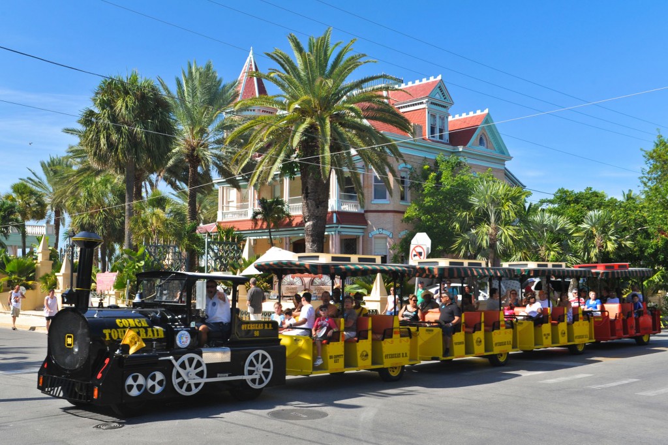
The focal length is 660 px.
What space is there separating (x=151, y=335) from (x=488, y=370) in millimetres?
8355

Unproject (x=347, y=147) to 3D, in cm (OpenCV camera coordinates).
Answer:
(53, -293, 2606)

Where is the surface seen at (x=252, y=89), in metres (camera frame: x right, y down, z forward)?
(-5.37, -8.77, 43.84)

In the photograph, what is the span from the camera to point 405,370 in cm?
1500

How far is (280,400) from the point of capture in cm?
1067

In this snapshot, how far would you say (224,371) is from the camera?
32.8 feet

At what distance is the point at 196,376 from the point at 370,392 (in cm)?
341

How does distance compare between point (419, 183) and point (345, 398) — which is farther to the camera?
point (419, 183)

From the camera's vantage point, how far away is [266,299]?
27734 millimetres

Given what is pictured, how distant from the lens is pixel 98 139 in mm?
31391

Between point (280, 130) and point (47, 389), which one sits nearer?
point (47, 389)

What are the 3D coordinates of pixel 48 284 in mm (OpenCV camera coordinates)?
(-15400, 3326, 35812)

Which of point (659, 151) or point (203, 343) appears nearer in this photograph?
point (203, 343)

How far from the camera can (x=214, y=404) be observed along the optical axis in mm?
10242

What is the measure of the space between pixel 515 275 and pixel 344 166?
52.7ft

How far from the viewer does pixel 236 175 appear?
28406mm

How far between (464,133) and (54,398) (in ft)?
113

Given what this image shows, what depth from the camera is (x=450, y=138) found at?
137 ft

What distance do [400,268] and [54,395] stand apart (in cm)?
674

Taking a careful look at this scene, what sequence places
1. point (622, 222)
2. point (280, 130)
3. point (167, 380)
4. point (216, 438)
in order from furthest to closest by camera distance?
point (622, 222)
point (280, 130)
point (167, 380)
point (216, 438)

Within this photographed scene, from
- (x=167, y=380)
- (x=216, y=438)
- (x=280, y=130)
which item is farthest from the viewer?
(x=280, y=130)

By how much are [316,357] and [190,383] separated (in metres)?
2.78

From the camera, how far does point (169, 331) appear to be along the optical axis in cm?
966
